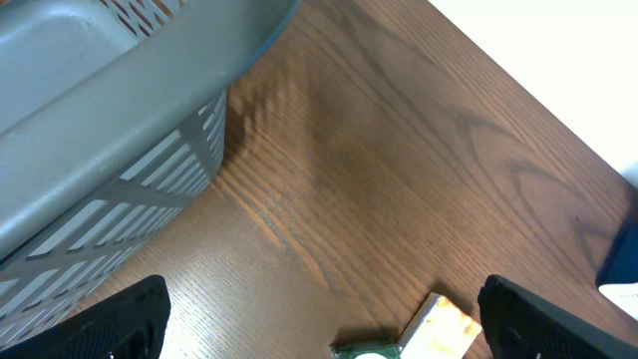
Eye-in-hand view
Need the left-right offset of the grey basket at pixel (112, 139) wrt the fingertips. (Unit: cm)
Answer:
5.0 left
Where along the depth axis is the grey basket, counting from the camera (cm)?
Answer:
7.7
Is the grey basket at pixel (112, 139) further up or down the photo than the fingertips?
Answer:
up
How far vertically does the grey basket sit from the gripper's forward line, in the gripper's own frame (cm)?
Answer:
4.7 up
